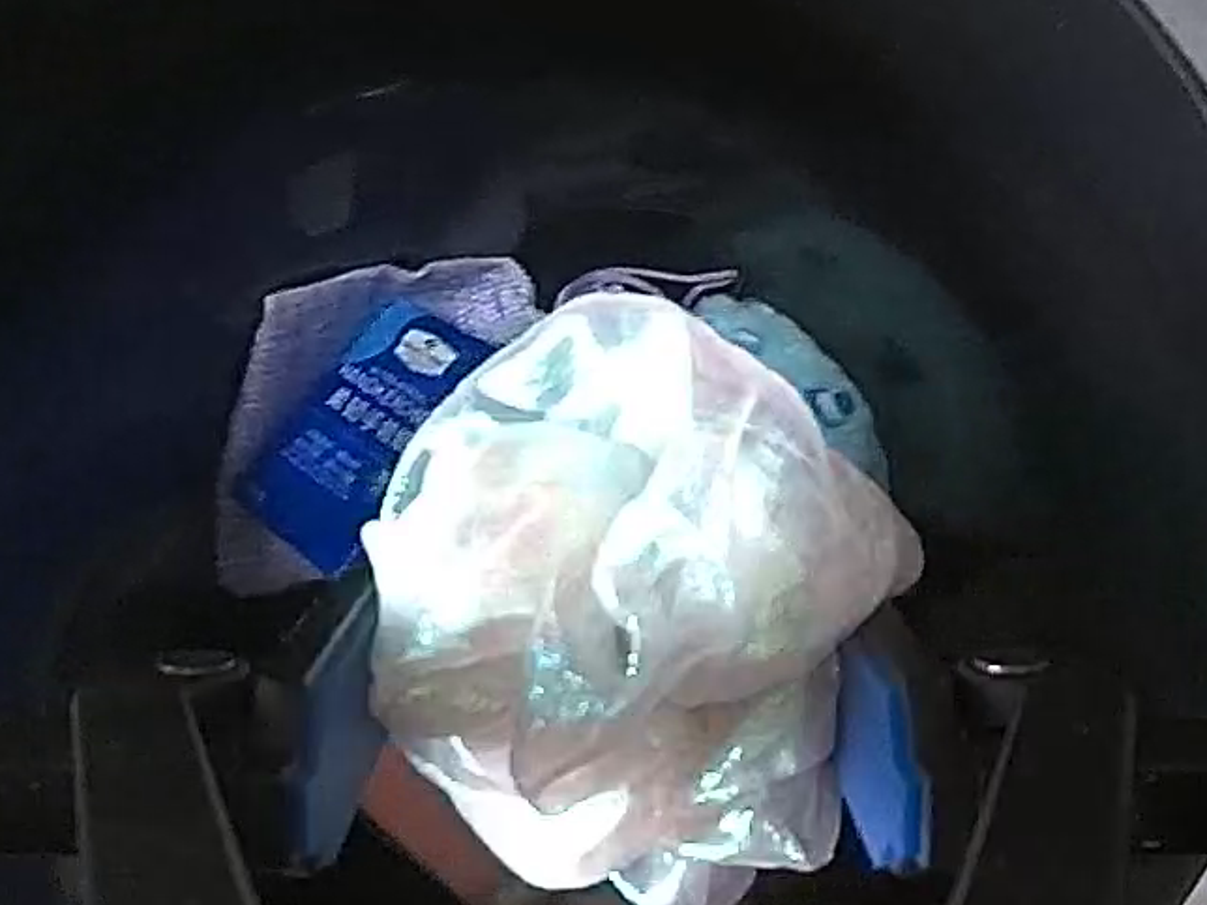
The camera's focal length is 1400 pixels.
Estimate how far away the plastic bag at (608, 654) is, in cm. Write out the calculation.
True size ≈ 5.0 cm
Edges: (451, 797), (831, 451)
Size in the image = √((831 - 451)² + (797 - 451)²) = 514 px
Depth = focal length × true size / size in the image = 1400 × 5.0 / 514 = 13.6 cm
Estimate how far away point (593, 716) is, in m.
0.122
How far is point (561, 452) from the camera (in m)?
0.134
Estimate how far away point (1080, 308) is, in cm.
25.4
